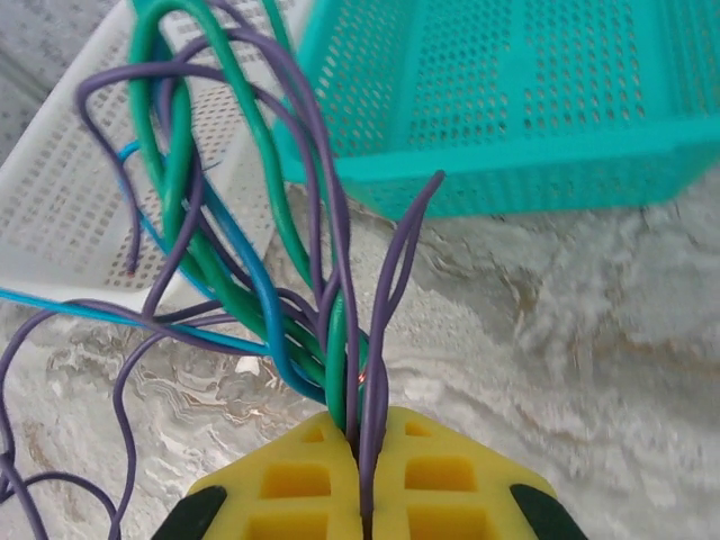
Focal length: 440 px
**Question:** If I'm looking through this camera, how far away is the spot at (410, 131) in centimetres? Return JSON.
**Answer:** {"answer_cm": 36.1}

**Question:** How much deeper does the spot at (438, 371) sit in the image than the spot at (612, 494) in centimetres? Return JSON.
**Answer:** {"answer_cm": 5.8}

**Question:** Tell me the distance between the camera and the spot at (394, 394). I need it in centimetres. Return JSON.
**Answer:** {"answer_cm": 27.3}

**Question:** Does the spot at (584, 221) lie beyond 60cm of the camera? Return JSON.
**Answer:** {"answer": false}

**Question:** Taking the spot at (470, 396) as the closer one, how much farther is the spot at (126, 233) in centimetres? Return JSON.
**Answer:** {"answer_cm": 18.5}

**Question:** Please estimate how far the spot at (438, 371) lies from the spot at (584, 221). I need it in centimetres. Return JSON.
**Answer:** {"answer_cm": 13.4}

**Question:** What distance is there between the spot at (470, 396) and the spot at (612, 494) in centimetres? Return JSON.
**Answer:** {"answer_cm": 8.2}

**Question:** How far is the spot at (126, 233) to the spot at (394, 394) in centimetres? Return JSON.
**Answer:** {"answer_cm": 32.8}

